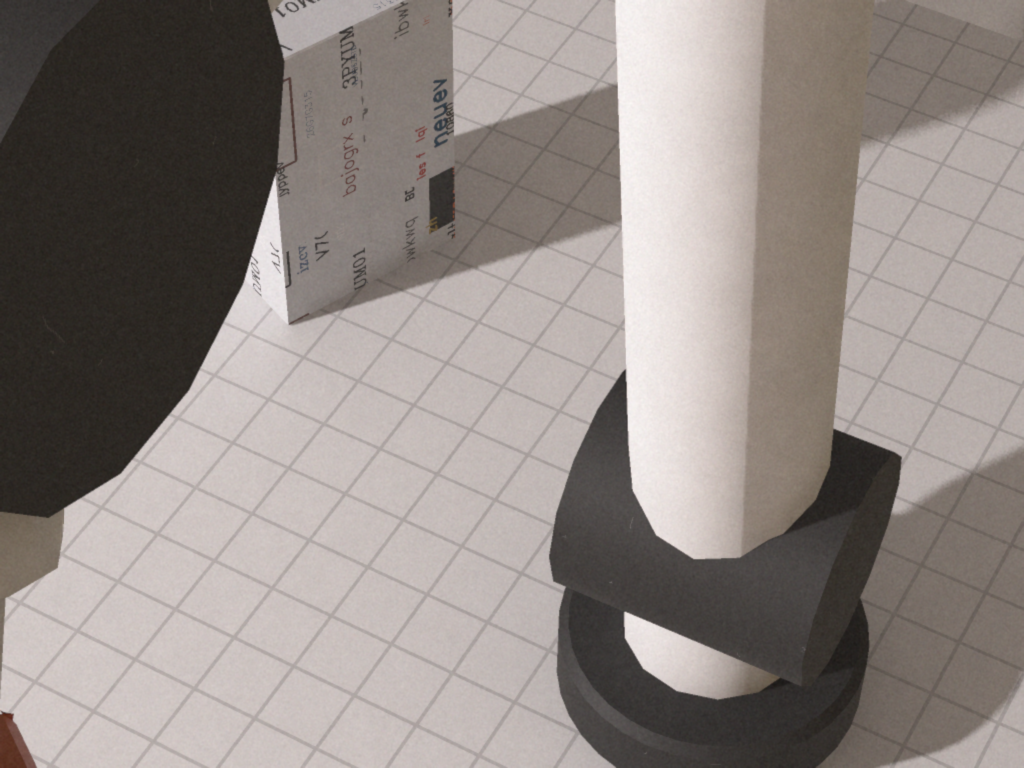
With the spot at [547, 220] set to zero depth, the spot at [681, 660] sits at -23.5 cm.
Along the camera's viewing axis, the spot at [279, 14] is 103.4 cm out.
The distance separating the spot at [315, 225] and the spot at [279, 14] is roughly 10.5 cm.
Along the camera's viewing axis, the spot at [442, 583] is 103.4 cm out.
